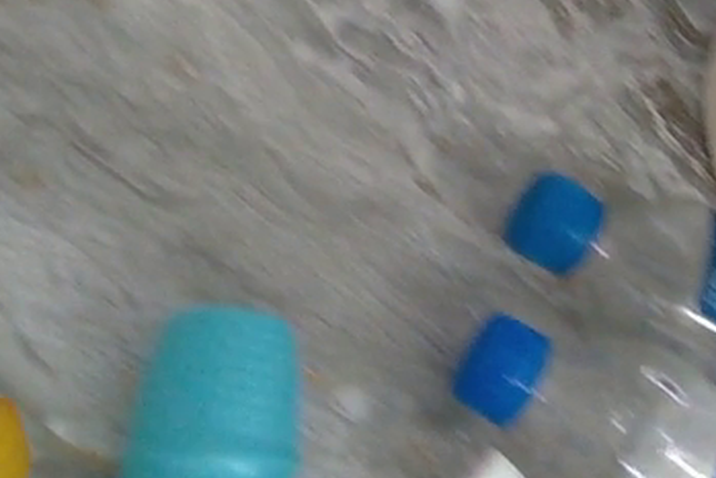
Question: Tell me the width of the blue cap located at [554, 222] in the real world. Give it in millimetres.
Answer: The width across the blue cap located at [554, 222] works out to 27mm.

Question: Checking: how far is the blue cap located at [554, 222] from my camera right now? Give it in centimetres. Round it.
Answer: The distance from the camera to the blue cap located at [554, 222] is 26cm.

